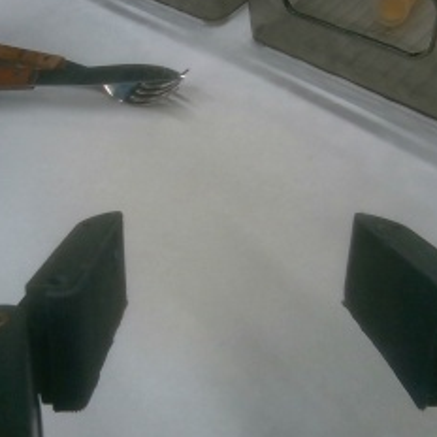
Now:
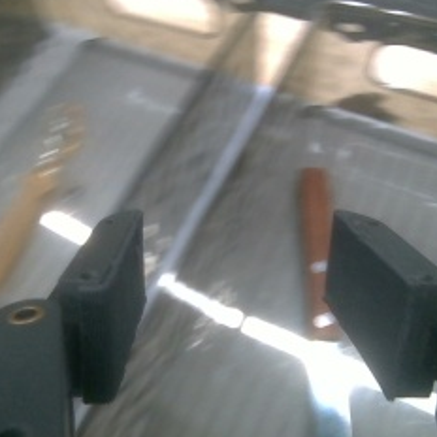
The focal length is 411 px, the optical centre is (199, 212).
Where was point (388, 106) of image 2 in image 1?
out of view
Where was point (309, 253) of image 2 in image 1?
out of view
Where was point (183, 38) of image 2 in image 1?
out of view
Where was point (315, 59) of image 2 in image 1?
out of view
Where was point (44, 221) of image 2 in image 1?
out of view
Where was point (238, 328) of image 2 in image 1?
out of view
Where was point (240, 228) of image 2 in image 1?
out of view
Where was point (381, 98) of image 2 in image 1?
out of view
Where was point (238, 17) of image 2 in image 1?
out of view
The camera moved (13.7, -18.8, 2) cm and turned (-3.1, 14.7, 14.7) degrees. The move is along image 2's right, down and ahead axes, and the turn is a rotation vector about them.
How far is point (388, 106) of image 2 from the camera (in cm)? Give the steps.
In image 1: out of view, so can't triangulate
Depth by eye: about 24.8 cm
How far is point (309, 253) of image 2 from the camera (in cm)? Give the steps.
In image 1: out of view, so can't triangulate
Depth by eye: about 22.0 cm
